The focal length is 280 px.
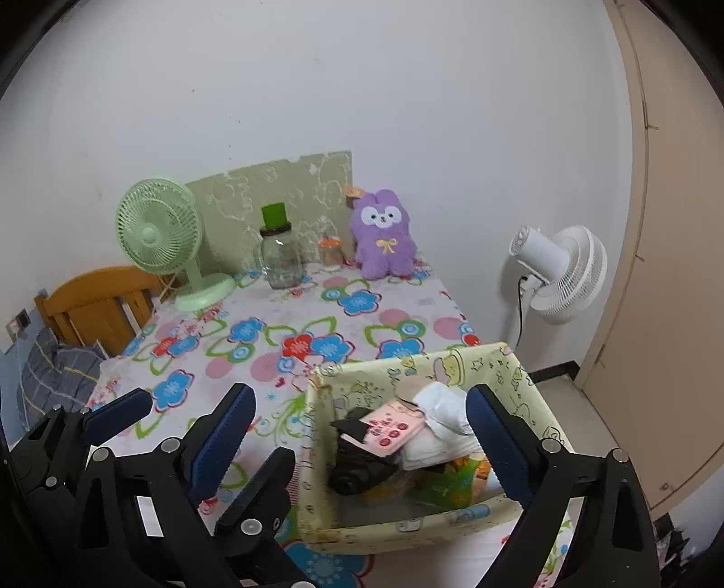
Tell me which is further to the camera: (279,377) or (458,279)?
(458,279)

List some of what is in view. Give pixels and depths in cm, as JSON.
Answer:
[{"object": "purple plush bunny", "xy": [385, 235], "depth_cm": 58.8}, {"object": "pink pouch", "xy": [394, 430], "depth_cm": 19.4}, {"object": "pale yellow cartoon-print box", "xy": [398, 529], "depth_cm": 12.2}]

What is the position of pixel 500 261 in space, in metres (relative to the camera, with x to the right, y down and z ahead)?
(0.436, -0.151, 0.778)

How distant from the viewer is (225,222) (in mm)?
656

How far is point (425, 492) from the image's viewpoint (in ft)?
0.645

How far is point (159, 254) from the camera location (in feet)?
1.494

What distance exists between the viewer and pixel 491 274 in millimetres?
799

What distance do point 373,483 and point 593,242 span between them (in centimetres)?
71.1

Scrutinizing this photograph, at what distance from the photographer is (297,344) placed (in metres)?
0.440

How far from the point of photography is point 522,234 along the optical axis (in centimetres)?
60.8

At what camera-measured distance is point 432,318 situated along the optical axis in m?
0.467

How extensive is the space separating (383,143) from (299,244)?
33.8cm

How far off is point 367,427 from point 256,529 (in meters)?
0.146

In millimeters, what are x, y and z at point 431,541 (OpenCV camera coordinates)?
(45, 146, 127)

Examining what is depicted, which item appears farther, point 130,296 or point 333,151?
point 130,296

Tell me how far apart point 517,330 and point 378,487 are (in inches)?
28.21

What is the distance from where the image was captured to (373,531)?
0.404 feet

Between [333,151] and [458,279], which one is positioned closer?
[333,151]
